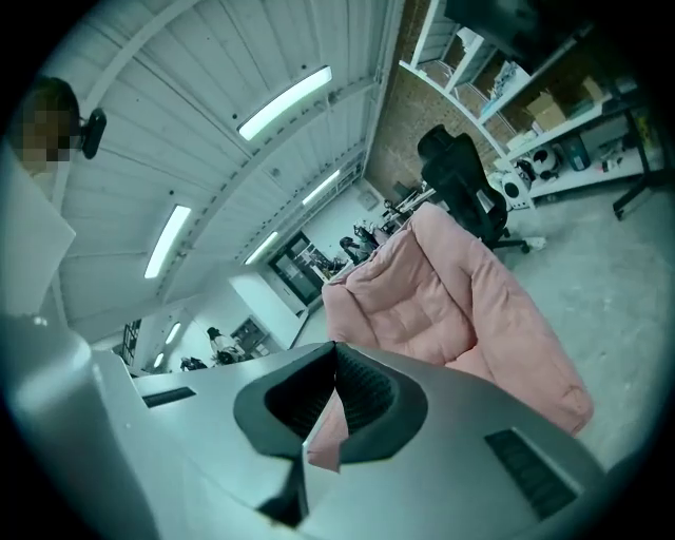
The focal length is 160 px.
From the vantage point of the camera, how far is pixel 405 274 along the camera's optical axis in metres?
0.568

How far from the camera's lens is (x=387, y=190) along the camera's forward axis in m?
4.535

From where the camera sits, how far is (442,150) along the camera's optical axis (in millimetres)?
767

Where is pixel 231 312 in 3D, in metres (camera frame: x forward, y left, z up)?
(3.456, 2.645, -1.122)

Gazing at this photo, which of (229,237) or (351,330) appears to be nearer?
(351,330)

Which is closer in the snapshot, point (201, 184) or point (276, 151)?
point (201, 184)

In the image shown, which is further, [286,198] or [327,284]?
[286,198]

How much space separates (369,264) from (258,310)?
3944 mm

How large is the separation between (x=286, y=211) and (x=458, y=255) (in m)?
4.204

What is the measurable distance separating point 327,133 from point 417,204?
224.7 cm

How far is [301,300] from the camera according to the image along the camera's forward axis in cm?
478.2

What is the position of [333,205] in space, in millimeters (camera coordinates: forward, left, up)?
(4604, 133, 1875)

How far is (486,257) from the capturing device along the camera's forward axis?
12.35 inches

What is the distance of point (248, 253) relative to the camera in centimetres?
410.4

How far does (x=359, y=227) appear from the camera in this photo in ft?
8.232

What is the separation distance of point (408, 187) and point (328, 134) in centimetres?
229.2

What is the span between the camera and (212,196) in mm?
1910

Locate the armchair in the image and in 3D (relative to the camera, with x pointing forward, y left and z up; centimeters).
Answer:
[442, 295], at (47.8, -35.1, -9.5)
